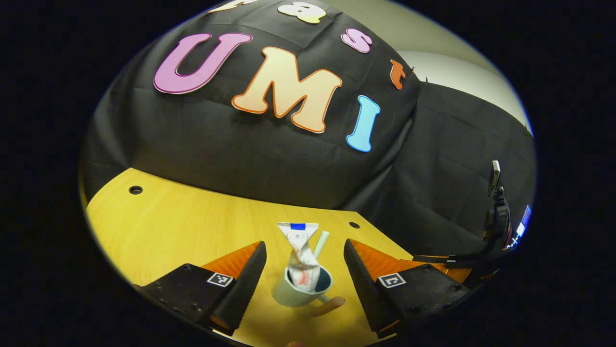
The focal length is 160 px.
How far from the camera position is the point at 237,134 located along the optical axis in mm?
421

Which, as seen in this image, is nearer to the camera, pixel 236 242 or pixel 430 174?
pixel 236 242

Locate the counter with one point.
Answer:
(168, 231)

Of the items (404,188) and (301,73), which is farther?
(404,188)

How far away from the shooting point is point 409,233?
0.63 meters

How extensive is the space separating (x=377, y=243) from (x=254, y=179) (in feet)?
1.74

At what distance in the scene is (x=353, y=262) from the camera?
0.11 meters

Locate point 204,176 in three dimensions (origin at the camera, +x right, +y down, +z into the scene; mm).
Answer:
(-342, -6, 429)

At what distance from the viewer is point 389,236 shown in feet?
2.36

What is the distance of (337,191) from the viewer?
674 mm

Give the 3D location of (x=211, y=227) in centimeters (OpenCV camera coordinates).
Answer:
(-23.6, 13.7, 30.9)

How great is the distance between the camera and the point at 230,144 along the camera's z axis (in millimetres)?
425

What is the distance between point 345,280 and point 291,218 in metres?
0.29

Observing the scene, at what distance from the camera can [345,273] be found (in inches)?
12.23

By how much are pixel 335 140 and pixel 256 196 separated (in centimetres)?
37.6

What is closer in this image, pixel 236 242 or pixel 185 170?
pixel 236 242

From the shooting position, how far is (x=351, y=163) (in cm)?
63.4

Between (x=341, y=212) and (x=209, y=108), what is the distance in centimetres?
69.8
